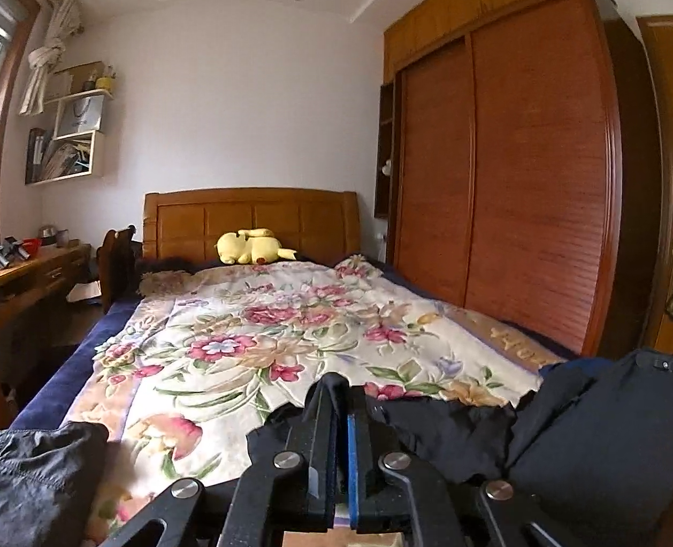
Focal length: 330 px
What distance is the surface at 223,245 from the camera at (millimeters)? about 1821 millimeters
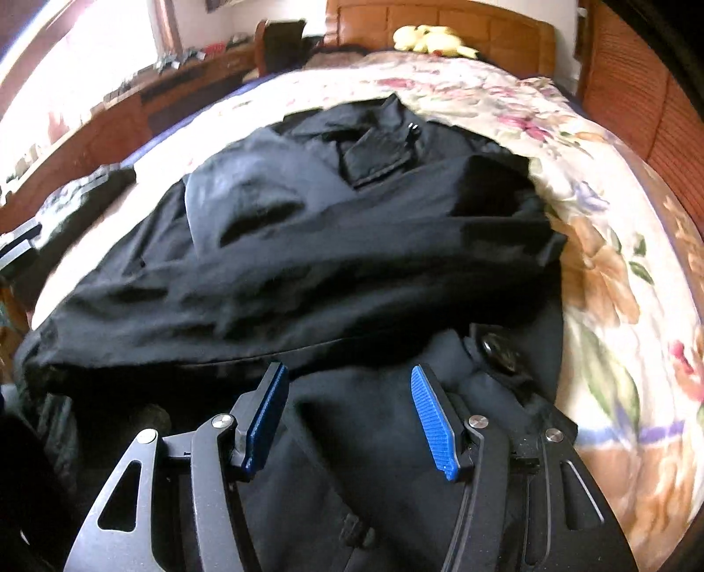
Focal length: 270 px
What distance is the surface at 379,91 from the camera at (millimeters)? about 580 millimeters
